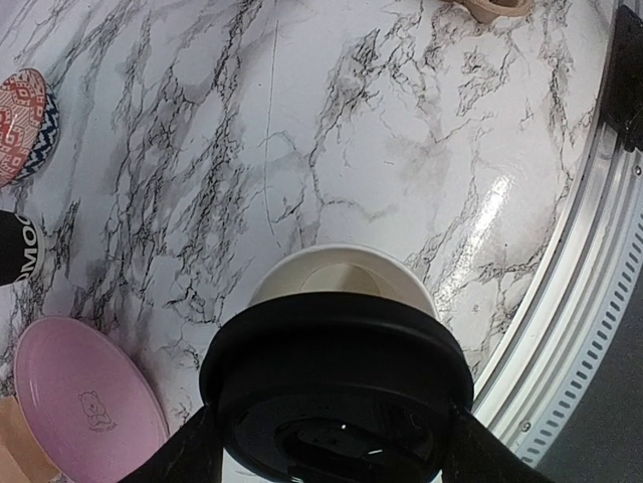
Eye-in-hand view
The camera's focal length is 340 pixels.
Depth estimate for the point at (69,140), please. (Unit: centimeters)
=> I'd say 25.4 centimeters.
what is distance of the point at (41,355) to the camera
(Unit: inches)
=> Its depth is about 9.7 inches.
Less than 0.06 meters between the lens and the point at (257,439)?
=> Nope.
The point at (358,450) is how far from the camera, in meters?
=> I'd say 0.088 meters.
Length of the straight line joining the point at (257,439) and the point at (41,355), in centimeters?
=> Just about 31.5 centimeters.
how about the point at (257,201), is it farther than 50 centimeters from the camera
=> Nope.
